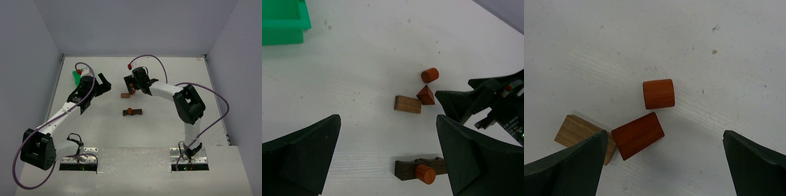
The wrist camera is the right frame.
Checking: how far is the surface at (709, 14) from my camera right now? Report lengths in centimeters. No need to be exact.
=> The depth is 21cm.
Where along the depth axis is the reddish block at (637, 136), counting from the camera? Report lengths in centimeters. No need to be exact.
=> The reddish block at (637, 136) sits about 19cm away.
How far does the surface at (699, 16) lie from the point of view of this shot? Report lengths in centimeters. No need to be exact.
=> That's 21cm.
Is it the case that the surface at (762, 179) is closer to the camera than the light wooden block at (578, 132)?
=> Yes.
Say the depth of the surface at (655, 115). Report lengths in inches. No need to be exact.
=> 8in or so.
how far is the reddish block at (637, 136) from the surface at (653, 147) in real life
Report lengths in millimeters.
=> It comes to 30mm.
